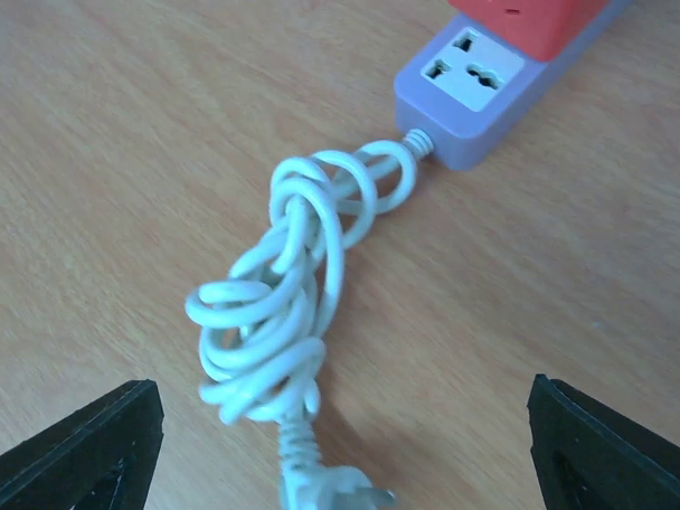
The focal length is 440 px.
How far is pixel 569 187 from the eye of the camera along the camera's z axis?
0.670 feet

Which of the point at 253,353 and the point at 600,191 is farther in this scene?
the point at 600,191

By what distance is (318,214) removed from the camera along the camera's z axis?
0.590 feet

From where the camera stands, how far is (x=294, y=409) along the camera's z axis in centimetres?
18.3

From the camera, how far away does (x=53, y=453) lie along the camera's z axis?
6.2cm

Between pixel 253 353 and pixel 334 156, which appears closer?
pixel 253 353

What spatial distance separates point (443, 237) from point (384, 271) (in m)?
0.032

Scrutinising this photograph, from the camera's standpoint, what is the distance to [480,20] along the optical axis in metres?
0.196

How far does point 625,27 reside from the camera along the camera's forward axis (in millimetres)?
220

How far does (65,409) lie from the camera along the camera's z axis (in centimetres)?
21.5

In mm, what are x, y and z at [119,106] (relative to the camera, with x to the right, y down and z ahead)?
(-131, -88, 258)

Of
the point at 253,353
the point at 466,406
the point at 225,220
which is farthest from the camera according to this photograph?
the point at 225,220

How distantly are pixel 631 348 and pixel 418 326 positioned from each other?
8.8cm

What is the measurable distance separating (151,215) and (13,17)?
19.1cm

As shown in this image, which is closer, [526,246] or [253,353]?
[253,353]

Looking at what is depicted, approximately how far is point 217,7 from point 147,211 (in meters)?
0.136

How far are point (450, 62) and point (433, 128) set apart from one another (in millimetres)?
31

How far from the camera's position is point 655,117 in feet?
0.677

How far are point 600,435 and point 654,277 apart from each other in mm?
155

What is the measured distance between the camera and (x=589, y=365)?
0.184 m

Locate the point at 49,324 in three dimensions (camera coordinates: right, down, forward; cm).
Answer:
(-15.1, 3.6, 22.8)

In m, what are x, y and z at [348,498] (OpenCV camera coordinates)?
(0.003, 0.090, 0.164)

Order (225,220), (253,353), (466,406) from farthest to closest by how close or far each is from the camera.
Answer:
(225,220)
(466,406)
(253,353)
